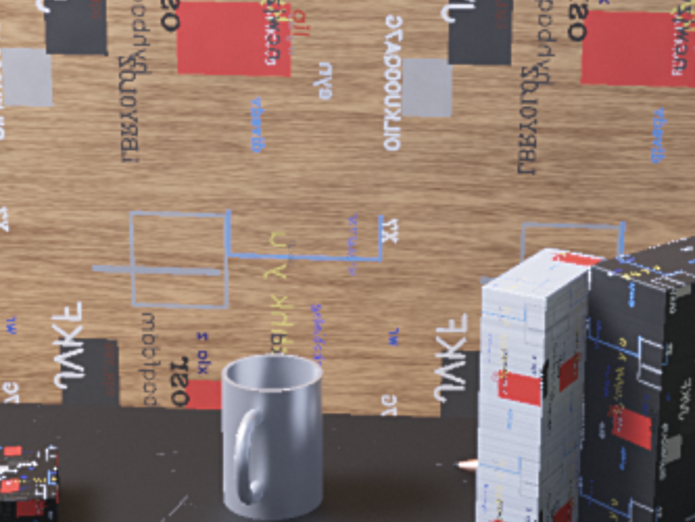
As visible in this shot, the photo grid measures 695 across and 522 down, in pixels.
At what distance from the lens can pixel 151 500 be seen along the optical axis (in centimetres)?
119.4

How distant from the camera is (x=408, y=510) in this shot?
1179 mm

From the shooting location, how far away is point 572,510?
111.0 cm

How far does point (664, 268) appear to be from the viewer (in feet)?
3.426

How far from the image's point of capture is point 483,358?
1.049 m

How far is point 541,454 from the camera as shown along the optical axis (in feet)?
3.443
